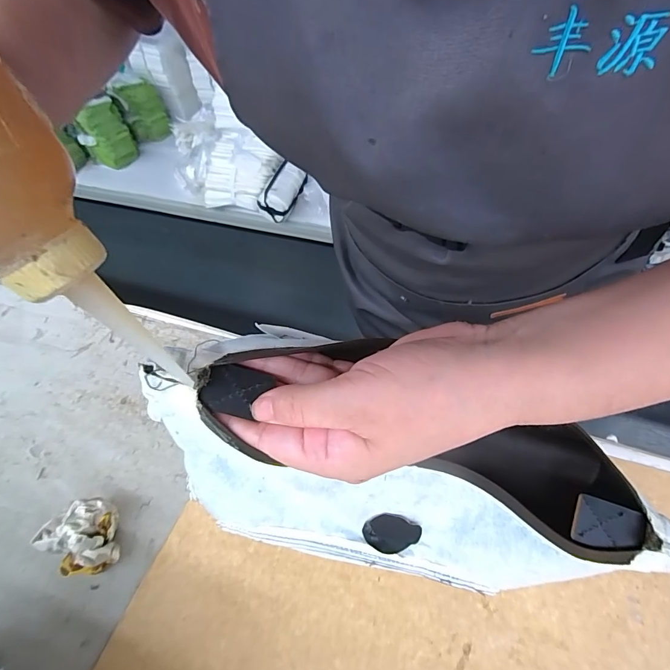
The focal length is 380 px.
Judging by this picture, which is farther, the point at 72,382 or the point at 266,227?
the point at 266,227

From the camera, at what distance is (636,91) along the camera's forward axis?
0.422 feet

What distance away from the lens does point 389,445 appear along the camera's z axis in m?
0.151

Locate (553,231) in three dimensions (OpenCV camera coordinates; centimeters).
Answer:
(11.6, -5.3, 19.4)

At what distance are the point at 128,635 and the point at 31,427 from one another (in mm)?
236

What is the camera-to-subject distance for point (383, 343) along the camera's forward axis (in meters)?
0.209

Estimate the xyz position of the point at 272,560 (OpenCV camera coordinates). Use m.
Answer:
(-0.050, 0.190, 0.309)

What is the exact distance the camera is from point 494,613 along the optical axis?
269 millimetres

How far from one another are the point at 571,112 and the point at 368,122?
87mm

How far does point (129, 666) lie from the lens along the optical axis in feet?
0.905

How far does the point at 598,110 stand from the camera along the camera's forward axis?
137mm

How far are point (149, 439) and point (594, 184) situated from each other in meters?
0.411

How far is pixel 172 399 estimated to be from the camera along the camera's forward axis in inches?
7.54

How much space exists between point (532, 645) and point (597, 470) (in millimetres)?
148

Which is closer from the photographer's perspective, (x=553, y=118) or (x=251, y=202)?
(x=553, y=118)

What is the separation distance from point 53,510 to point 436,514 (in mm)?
345

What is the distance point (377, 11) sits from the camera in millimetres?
159

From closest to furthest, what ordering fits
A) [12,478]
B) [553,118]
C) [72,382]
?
[553,118] → [12,478] → [72,382]

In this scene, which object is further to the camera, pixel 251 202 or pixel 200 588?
pixel 251 202

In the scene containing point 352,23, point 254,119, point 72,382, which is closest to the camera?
point 352,23

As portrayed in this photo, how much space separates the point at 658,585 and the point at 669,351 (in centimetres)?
25.1

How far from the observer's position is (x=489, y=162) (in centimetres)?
16.9

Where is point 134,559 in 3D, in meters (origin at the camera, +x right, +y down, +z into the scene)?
(-0.168, 0.191, 0.322)
